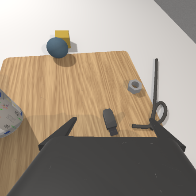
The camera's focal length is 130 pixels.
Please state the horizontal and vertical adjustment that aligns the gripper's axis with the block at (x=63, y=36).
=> Jog 112 mm to the left and 128 mm up.
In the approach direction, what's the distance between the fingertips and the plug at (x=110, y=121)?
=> Around 21 mm to go.
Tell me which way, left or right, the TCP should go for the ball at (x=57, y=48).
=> Left for the ball at (x=57, y=48).
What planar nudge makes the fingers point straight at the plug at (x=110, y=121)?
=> 5 mm to the left and 17 mm down.
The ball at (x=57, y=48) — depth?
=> It's roughly 254 mm from the lens.
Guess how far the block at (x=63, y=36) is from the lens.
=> The block at (x=63, y=36) sits about 286 mm away.
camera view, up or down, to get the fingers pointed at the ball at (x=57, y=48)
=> Up from the camera's view.
